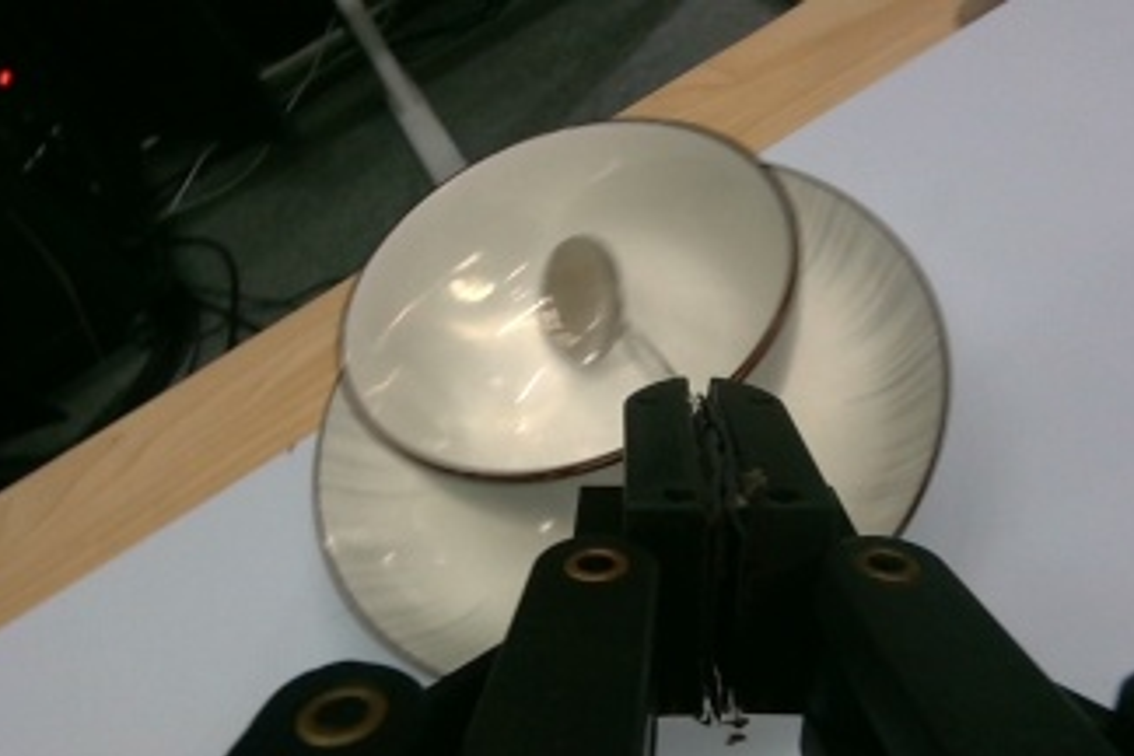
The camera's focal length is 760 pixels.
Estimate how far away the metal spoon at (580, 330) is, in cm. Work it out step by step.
Actual size ≈ 2.2 cm
Opposite edges: (554, 345), (621, 307)
Size in pixels = √((621 - 554)² + (345 - 307)²) = 77 px
Distance = focal length × actual size / size in pixels = 760 × 2.2 / 77 = 21.7 cm
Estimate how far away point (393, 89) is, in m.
1.495
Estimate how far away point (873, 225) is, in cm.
21.5
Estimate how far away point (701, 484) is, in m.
0.086
